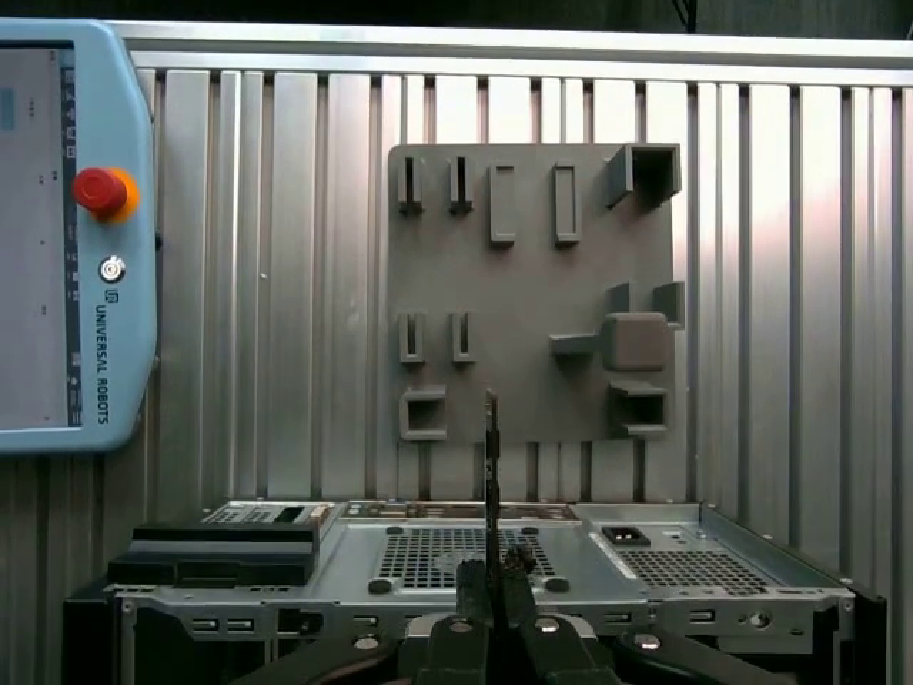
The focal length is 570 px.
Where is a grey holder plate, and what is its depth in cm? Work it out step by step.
Location: (515, 264)
Edges: (535, 146), (535, 441)
Span in pixels = 441 − 146 = 295 px
True span ≈ 21.4 cm
Depth = focal length × true span / span in pixels = 570 × 21.4 / 295 = 41.3 cm
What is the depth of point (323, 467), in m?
0.410
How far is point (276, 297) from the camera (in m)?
0.411
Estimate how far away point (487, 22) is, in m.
1.239
